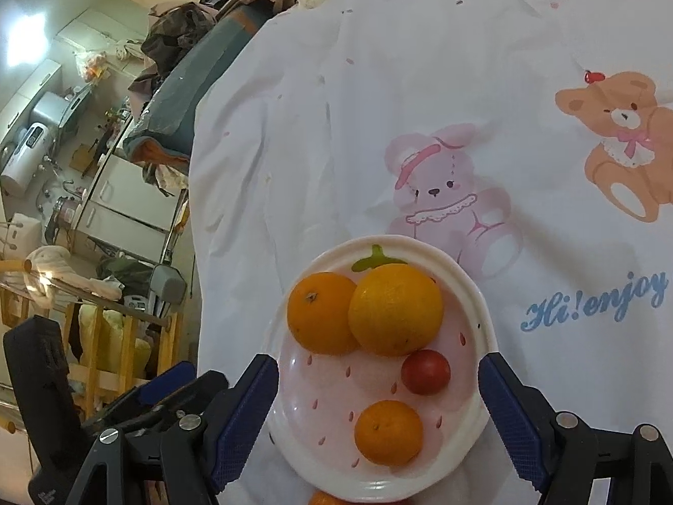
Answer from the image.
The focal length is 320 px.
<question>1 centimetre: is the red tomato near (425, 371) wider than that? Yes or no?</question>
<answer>Yes.</answer>
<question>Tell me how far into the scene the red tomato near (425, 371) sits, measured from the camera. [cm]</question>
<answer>Around 18.8 centimetres.</answer>
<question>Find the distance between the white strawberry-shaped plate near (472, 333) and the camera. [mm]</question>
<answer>Approximately 187 millimetres.</answer>
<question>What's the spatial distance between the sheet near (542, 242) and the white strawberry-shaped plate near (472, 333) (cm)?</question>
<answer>approx 7.3 centimetres</answer>
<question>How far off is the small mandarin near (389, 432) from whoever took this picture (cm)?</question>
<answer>Somewhere near 17.7 centimetres.</answer>
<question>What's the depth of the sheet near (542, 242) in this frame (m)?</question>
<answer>Depth: 0.179 metres.</answer>
